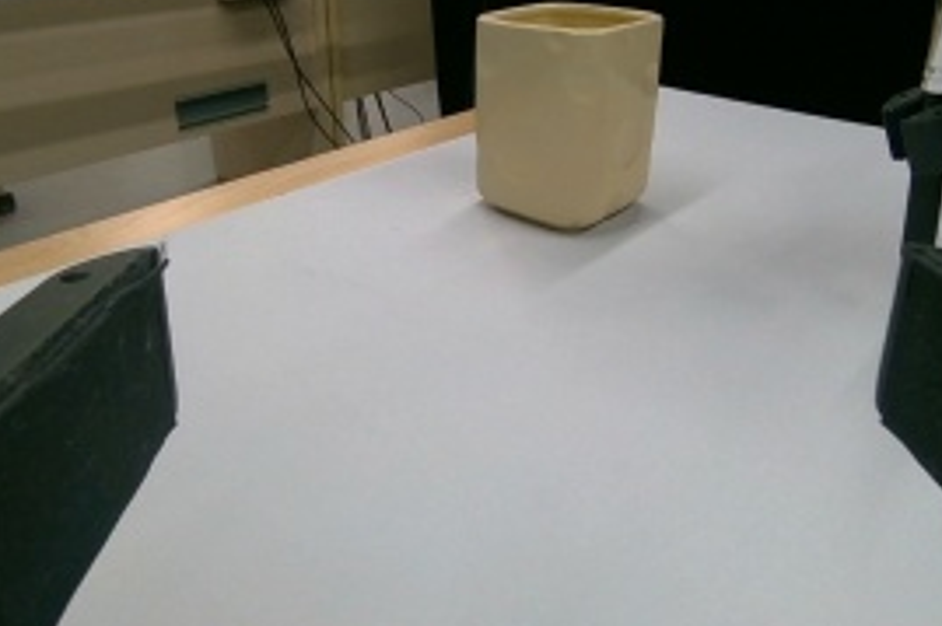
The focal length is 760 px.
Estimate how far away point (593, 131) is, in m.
0.39
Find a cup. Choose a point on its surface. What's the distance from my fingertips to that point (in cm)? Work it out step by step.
Where the fingertips would meet: at (507, 280), depth ≈ 11.4 cm
Cup: at (569, 54), depth ≈ 36.9 cm
Ahead = object depth - fingertip depth = 36.9 - 11.4 = 25.5 cm
Right of the fingertips ≈ 5.2 cm
Down from the fingertips ≈ -9.3 cm
Distance = √(ahead² + right² + down²) = √(25.5² + 5.2² + (-9.3)²) = 27.6 cm
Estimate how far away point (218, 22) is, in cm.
150.5
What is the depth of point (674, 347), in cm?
31.1
